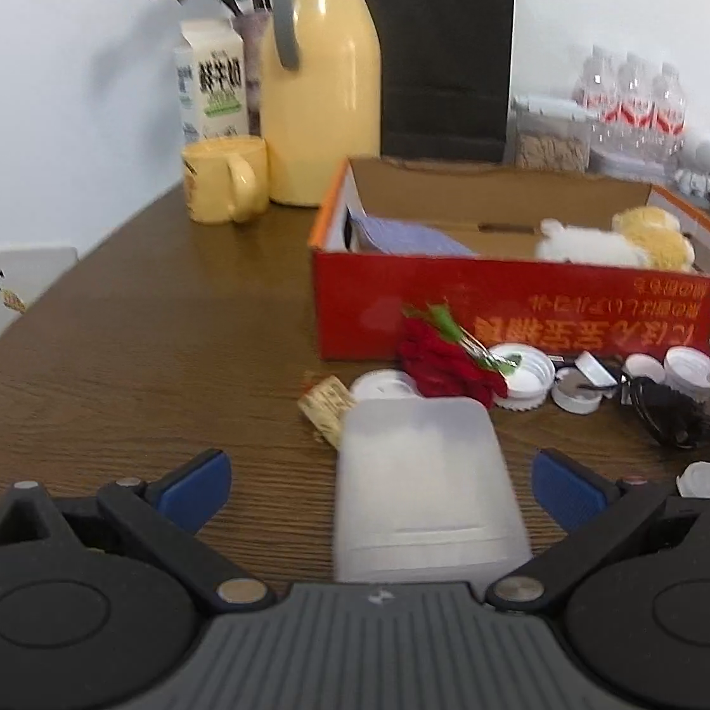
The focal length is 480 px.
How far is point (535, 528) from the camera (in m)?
0.187
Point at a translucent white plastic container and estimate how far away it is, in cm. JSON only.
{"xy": [424, 471], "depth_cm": 16.4}
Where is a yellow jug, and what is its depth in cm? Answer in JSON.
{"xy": [322, 97], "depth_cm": 45.3}
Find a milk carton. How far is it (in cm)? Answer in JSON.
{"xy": [212, 81], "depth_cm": 50.8}
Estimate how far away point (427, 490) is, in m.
0.156
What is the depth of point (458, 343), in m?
0.229
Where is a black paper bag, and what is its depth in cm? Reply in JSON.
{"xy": [443, 52], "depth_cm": 54.1}
